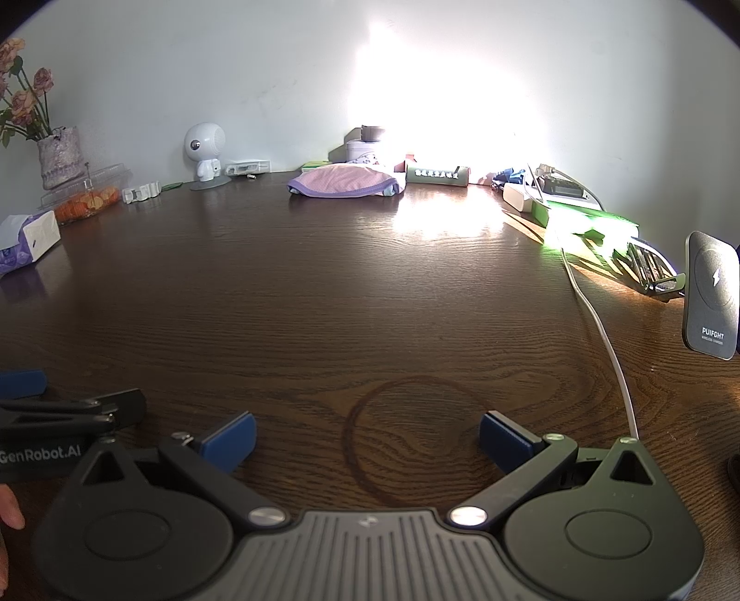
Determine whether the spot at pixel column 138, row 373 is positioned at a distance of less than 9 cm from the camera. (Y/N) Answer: N
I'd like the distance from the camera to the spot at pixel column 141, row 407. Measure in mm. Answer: 151 mm
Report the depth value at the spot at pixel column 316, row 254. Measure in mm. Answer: 305 mm
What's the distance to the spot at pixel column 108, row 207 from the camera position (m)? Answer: 0.57 m
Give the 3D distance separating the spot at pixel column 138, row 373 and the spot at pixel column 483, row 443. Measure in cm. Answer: 20 cm
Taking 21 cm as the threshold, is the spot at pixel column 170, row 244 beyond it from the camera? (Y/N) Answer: Y
